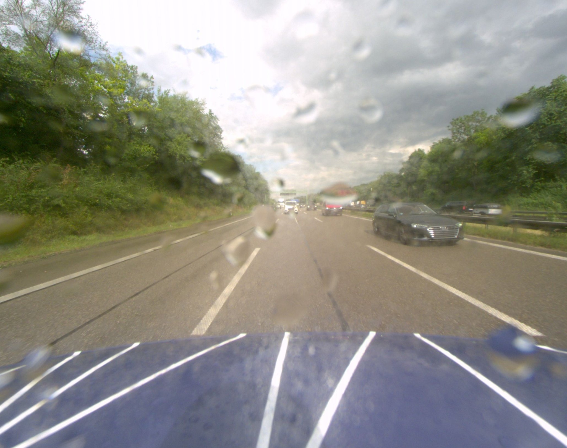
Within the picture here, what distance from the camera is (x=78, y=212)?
1233 cm

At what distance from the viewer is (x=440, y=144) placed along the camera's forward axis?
183 ft

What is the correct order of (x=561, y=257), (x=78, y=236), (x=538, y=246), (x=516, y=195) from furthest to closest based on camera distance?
(x=516, y=195) → (x=78, y=236) → (x=538, y=246) → (x=561, y=257)

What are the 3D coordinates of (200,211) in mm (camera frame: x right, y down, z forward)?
(-10013, -1563, 30529)

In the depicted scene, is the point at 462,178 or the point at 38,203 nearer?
the point at 38,203

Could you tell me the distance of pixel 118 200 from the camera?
16.9m

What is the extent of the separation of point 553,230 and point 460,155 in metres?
56.5

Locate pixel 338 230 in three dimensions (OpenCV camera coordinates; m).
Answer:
(3.17, 0.36, 14.47)

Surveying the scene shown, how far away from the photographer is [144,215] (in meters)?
19.9

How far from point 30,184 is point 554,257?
2082 centimetres

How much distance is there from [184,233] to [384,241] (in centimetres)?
1142

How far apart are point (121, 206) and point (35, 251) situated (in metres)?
6.51

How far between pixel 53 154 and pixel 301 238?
1902 cm

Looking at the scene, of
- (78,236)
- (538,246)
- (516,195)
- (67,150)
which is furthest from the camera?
(516,195)

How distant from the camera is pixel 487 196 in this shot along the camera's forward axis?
4328cm

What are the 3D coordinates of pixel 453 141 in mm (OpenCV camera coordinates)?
(35109, -16978, 50219)

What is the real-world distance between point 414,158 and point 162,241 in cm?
8373

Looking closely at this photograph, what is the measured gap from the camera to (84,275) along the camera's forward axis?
6542 mm

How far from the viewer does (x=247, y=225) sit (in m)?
19.6

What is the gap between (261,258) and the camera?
7929 mm

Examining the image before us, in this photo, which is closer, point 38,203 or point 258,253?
point 258,253

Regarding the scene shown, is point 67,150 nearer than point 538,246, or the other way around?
point 538,246

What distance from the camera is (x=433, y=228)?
29.6 ft
